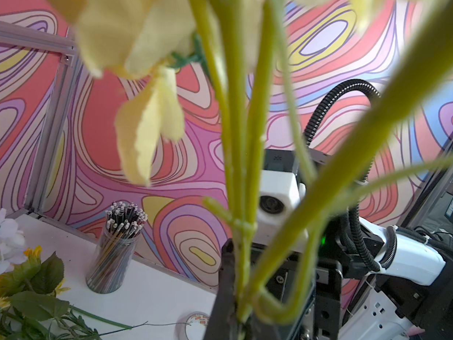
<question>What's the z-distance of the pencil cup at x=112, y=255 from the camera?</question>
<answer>about 55.4 centimetres</answer>
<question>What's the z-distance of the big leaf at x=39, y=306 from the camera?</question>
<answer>about 43.3 centimetres</answer>
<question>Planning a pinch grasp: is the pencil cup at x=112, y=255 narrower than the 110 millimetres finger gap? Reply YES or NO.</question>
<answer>YES</answer>
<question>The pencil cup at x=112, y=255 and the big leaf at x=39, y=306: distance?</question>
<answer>about 14.3 centimetres</answer>
